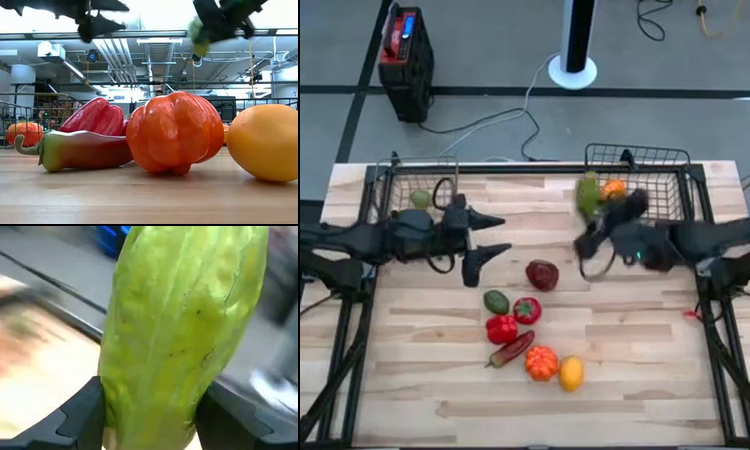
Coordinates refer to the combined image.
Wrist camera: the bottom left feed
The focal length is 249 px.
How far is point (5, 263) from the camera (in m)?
2.761
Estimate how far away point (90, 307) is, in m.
2.225
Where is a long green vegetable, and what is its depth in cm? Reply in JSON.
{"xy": [182, 334], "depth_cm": 7.7}
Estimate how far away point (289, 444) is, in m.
0.052
